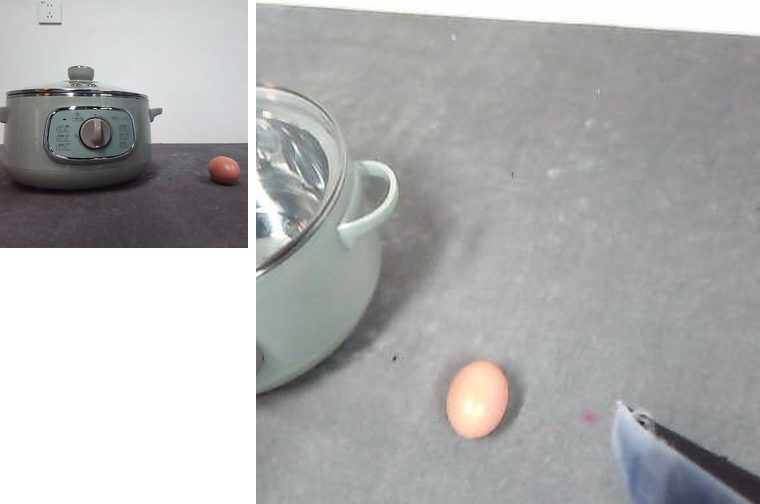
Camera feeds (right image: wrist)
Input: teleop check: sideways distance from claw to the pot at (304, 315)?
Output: 86 millimetres to the left
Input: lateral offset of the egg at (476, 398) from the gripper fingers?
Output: 37 millimetres to the right
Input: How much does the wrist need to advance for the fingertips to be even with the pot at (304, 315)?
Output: approximately 275 millimetres
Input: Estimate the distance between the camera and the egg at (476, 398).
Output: approximately 410 millimetres
